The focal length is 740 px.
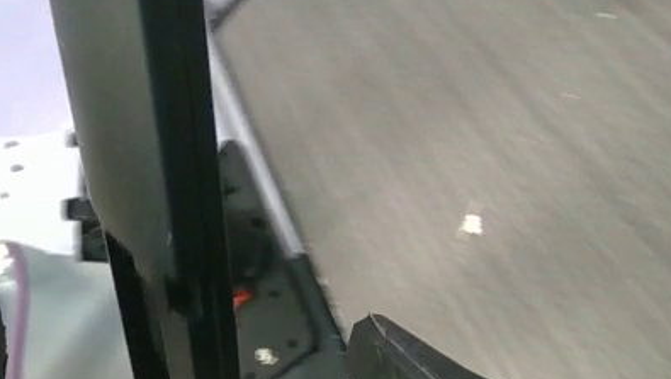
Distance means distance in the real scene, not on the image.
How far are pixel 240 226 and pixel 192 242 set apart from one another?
419mm

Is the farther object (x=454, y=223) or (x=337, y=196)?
(x=337, y=196)

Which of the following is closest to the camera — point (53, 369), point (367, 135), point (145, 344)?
point (145, 344)

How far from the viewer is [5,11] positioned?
2.148 ft

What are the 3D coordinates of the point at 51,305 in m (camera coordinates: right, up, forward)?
(-0.277, -0.113, 0.679)

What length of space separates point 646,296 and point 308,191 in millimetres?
228

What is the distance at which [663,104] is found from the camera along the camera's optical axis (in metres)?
0.386

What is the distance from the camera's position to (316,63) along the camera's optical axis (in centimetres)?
55.6

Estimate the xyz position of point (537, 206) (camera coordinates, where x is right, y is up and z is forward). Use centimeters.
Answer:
(10.1, -1.0, 40.5)

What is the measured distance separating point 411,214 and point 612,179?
4.39 inches

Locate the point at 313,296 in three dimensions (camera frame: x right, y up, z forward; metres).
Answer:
(-0.015, -0.069, 0.475)

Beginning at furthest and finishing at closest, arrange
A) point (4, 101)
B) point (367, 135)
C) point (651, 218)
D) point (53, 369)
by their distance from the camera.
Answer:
1. point (4, 101)
2. point (53, 369)
3. point (367, 135)
4. point (651, 218)

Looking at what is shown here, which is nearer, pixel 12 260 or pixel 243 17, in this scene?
pixel 243 17

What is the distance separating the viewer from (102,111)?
10.9 centimetres

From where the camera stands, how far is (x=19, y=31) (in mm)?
675

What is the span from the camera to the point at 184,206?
0.334ft

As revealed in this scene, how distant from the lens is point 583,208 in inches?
15.34

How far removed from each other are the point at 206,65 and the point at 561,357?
1.035ft

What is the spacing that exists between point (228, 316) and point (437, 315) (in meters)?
0.313

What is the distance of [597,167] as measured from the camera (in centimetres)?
39.4

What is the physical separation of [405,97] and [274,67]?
0.140 meters

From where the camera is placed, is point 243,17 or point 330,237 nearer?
point 330,237

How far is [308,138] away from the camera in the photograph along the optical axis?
1.754 feet
